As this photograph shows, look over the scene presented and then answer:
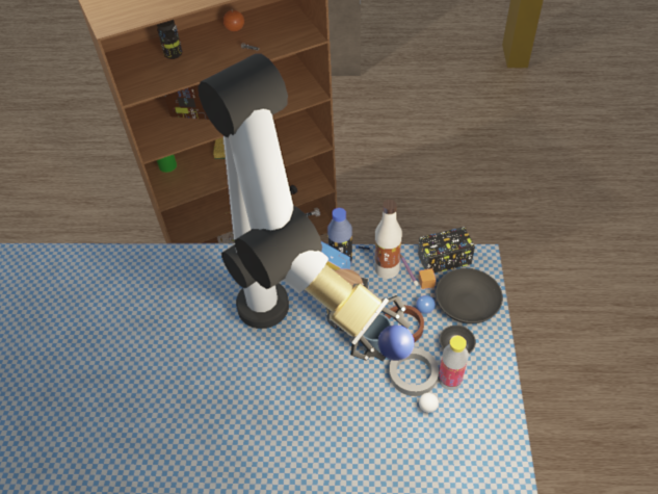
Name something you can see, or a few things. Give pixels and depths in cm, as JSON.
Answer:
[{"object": "bottle", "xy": [388, 242], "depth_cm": 150.9}, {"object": "ball", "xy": [395, 342], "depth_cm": 103.9}, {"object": "bowl", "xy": [469, 295], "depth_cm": 156.9}]

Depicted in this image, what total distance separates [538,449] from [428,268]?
105.4cm

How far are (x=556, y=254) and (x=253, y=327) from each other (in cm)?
170.5

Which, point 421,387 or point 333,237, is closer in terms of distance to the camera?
point 421,387

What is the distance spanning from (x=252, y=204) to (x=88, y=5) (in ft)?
4.217

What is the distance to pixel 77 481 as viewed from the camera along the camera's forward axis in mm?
1333

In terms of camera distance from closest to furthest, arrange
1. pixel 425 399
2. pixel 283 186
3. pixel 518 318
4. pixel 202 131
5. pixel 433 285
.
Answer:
1. pixel 283 186
2. pixel 425 399
3. pixel 433 285
4. pixel 202 131
5. pixel 518 318

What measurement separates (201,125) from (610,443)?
70.12 inches

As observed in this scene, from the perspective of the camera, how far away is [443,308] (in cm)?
150.2

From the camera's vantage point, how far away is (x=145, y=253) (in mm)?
1694

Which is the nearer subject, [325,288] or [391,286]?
[325,288]

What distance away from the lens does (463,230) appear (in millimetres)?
1610

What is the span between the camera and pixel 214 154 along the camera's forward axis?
253.2 cm

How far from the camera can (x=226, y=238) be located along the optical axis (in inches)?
112.78

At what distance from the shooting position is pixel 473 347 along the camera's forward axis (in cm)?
145.4

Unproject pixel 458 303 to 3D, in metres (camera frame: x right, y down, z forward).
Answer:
(0.302, 0.131, 1.557)

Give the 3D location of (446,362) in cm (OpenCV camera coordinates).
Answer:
(23.7, 23.3, 135.0)

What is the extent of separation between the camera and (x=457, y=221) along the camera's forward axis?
2.941m
